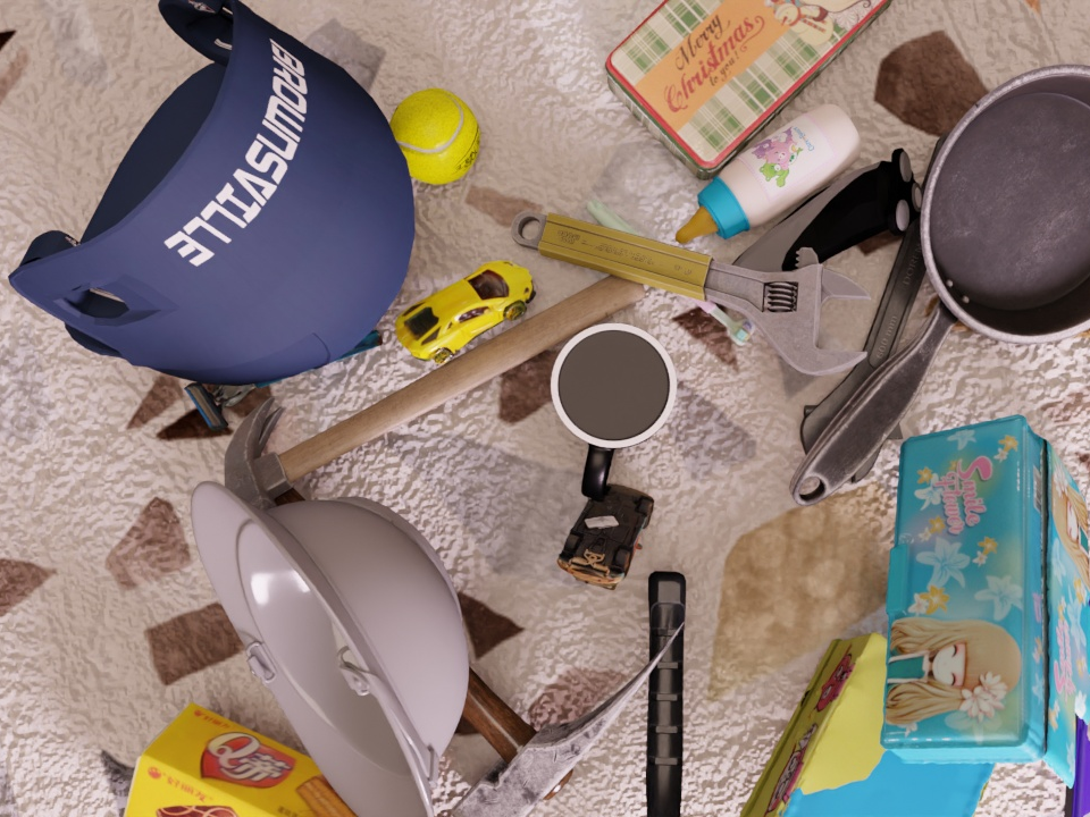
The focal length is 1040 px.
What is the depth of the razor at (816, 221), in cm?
74.4
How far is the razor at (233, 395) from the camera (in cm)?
76.9
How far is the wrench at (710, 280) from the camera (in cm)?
73.0
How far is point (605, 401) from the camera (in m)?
0.68
